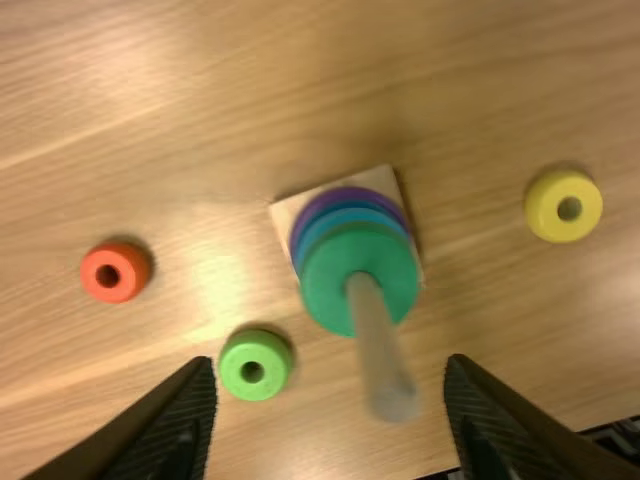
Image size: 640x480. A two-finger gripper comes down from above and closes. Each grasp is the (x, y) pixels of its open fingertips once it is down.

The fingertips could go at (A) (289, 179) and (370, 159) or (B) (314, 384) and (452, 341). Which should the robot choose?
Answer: B

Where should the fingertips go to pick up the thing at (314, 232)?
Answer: [[306, 337], [436, 306]]

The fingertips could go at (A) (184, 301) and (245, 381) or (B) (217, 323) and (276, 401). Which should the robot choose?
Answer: B

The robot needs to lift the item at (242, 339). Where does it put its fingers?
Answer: [[208, 347], [303, 371]]

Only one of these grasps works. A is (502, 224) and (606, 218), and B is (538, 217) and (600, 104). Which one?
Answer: A

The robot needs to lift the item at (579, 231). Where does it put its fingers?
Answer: [[538, 252], [573, 156]]

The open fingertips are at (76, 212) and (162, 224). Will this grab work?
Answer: No

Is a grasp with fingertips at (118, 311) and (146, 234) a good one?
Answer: Yes

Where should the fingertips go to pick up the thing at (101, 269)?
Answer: [[92, 230], [148, 305]]

